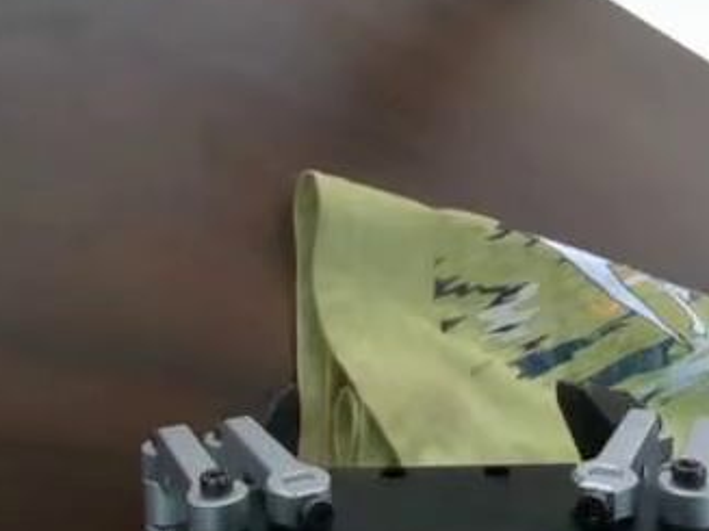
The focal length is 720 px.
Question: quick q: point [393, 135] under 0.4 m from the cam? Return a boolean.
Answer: true

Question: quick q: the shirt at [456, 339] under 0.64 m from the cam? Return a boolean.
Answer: true

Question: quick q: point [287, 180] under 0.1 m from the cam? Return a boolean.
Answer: false

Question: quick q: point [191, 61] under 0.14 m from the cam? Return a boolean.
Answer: false

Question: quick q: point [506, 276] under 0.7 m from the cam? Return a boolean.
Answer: true

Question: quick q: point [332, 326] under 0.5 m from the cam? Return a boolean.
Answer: true

